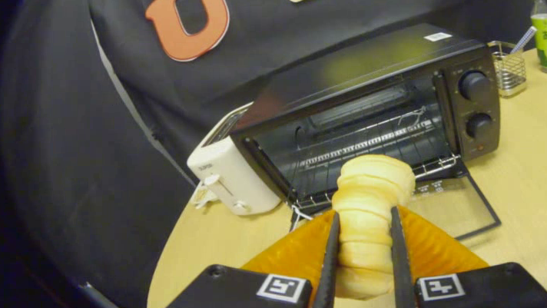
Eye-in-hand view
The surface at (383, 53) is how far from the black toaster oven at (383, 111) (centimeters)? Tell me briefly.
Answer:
roughly 15.3 centimetres
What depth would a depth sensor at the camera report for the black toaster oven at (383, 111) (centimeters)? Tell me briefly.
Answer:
42.4 centimetres from the camera.
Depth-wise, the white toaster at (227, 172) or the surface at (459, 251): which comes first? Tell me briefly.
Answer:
The surface at (459, 251) is nearer the lens.
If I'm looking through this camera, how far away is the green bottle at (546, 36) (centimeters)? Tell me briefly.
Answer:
Estimated at 19.2 centimetres.
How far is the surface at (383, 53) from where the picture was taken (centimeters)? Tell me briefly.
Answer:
30.1 centimetres from the camera.
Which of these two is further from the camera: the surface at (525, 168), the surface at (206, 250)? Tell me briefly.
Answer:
The surface at (206, 250), by depth.
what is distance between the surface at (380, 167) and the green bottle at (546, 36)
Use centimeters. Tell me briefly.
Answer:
51.3 centimetres
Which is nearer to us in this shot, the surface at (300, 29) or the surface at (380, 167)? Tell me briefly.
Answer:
I'd say the surface at (380, 167).
